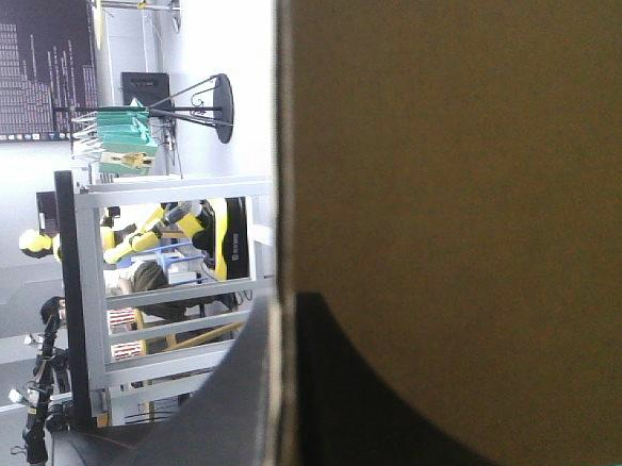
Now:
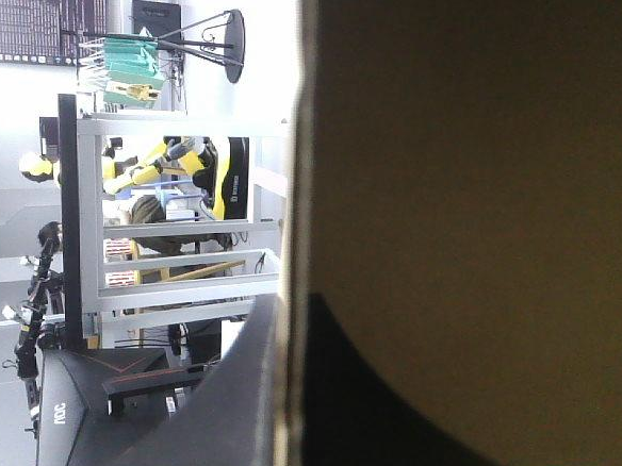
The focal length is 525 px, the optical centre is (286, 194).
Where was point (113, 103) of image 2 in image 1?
[109, 173]
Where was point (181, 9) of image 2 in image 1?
[169, 77]
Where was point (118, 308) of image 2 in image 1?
[126, 381]
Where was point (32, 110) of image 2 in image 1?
[29, 185]
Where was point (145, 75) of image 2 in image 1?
[138, 143]
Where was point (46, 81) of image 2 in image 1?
[41, 157]
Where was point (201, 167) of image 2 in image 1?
[200, 228]
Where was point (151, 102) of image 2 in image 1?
[146, 169]
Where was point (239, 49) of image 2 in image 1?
[228, 110]
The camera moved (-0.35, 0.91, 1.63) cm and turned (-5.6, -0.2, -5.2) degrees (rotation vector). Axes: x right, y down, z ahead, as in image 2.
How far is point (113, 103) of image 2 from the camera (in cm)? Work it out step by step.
Same point in image 1: (109, 173)
Lens distortion: small
Without the rotation = (109, 173) rotated by (5.6, 0.2, 5.2) degrees = (114, 105)
Disparity in y = 105 - 103 = 2 px, too small to triangulate
Depth ≈ 318.9 cm
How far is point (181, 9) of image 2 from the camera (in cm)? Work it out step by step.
Same point in image 1: (169, 77)
Lens distortion: small
Without the rotation = (169, 77) rotated by (5.6, 0.2, 5.2) degrees = (181, 11)
Disparity in y = 11 - 9 = 2 px, too small to triangulate
Depth ≈ 463.8 cm
